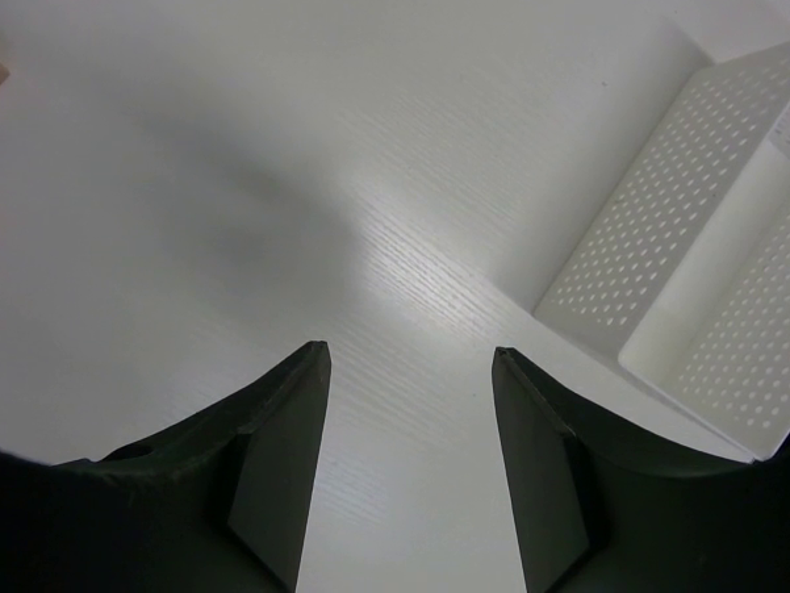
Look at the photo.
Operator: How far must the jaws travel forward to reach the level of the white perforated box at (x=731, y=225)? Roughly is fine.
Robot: About 19 centimeters along the axis.
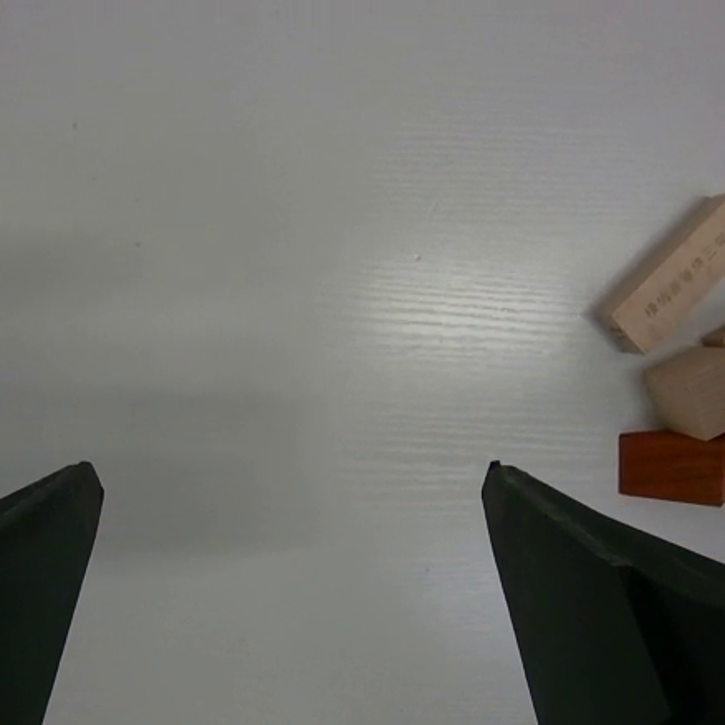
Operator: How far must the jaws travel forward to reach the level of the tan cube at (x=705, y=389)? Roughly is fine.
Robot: About 9 centimeters along the axis.
